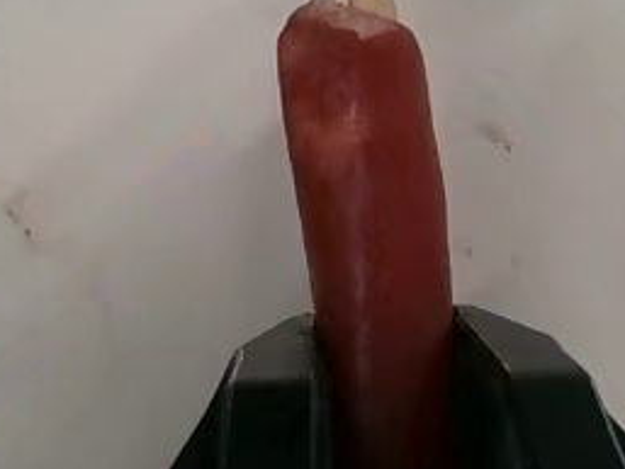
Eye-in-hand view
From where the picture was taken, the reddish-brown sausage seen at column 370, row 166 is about 8.9 centimeters away.
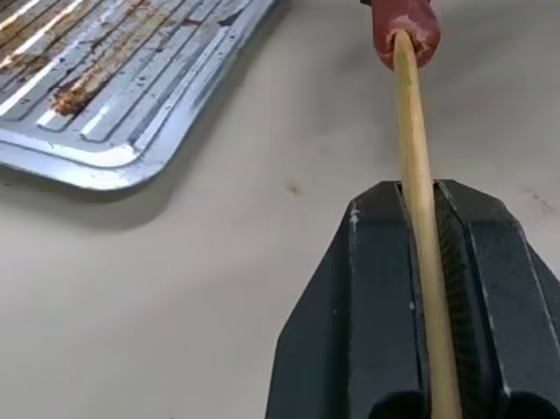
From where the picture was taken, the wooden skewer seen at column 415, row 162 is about 10.5 centimeters away.
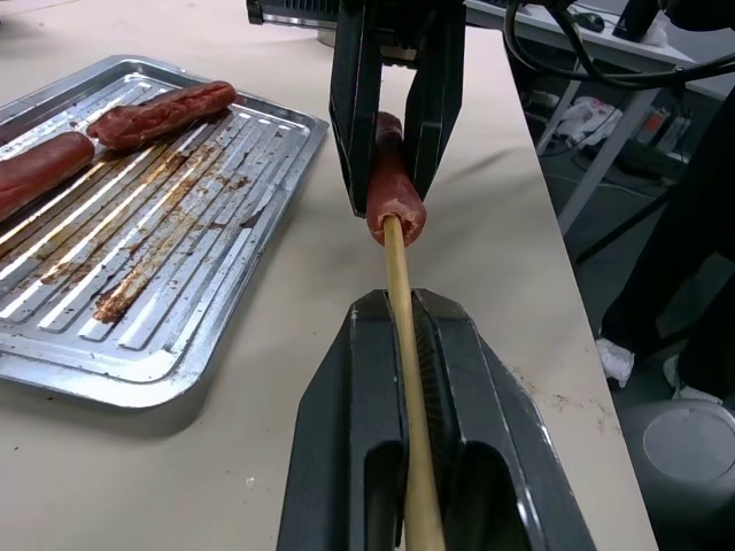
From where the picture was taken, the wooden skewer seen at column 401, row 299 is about 9.8 centimeters away.
